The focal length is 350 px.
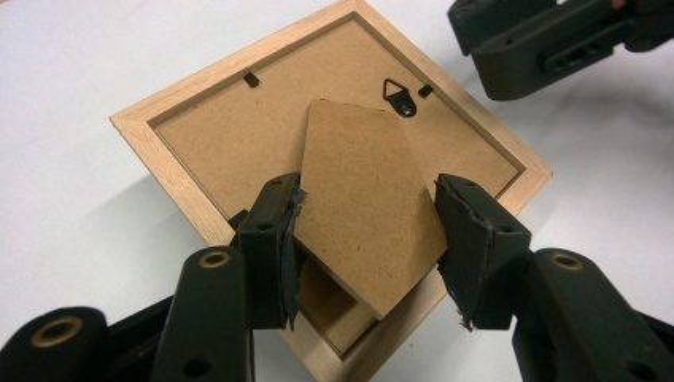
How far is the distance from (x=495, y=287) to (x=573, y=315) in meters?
0.020

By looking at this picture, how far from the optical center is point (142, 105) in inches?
4.53

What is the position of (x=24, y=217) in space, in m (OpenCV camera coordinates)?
(-0.146, 0.012, 0.160)

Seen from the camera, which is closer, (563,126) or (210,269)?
(210,269)

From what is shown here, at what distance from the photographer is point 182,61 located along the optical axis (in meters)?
0.219

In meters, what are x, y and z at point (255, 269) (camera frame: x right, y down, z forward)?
(-0.016, 0.016, 0.069)

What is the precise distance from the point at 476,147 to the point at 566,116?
0.306ft

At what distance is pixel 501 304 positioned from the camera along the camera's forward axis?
0.071 m

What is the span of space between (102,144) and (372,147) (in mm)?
156

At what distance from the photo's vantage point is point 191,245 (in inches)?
6.00

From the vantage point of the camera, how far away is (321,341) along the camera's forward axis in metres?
0.095

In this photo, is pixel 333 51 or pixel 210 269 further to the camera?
pixel 333 51

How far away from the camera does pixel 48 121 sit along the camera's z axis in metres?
0.191

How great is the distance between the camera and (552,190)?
169 mm

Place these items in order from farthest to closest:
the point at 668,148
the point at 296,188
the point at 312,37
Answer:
the point at 668,148, the point at 312,37, the point at 296,188

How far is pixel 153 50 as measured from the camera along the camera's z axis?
0.225 m

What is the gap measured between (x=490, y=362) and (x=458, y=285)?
0.227 ft
